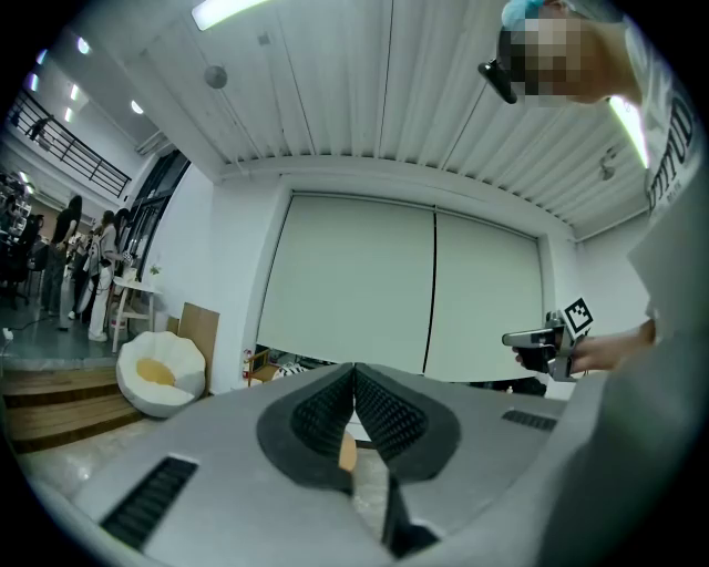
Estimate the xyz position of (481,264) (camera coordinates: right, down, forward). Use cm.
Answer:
(150.1, -22.5, 172.5)

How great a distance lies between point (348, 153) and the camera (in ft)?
5.43

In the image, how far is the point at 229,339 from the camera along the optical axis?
142.1cm

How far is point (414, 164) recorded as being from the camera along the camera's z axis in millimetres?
1639

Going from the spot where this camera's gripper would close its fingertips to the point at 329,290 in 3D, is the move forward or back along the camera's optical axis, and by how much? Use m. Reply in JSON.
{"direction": "forward", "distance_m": 1.593}

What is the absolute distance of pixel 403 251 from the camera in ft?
5.77

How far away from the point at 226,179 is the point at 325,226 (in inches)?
68.24

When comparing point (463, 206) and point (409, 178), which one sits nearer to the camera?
point (409, 178)

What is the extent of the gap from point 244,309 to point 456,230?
8.257 feet

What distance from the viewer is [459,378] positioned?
150.6 cm

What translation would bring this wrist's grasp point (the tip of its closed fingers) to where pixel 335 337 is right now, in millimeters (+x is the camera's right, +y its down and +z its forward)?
(-212, 490, 1509)

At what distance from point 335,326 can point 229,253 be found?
1.42 m

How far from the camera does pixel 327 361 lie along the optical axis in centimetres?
161.9

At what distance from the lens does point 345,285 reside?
1709 millimetres

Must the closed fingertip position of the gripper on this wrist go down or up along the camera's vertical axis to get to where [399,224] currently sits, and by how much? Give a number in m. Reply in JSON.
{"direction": "up", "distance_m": 0.724}

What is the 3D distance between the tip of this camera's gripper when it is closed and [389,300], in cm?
160.1

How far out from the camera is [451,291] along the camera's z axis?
1.67 meters

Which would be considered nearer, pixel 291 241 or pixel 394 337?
pixel 394 337

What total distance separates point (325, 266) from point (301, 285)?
31.7cm

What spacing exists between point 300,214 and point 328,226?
15.70 inches

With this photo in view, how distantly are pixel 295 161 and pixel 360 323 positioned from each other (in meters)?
2.03

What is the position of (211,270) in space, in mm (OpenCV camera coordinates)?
(-1659, -139, 1573)

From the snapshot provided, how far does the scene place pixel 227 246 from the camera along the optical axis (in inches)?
63.74

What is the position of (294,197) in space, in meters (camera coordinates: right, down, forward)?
(-0.783, -1.089, 1.933)
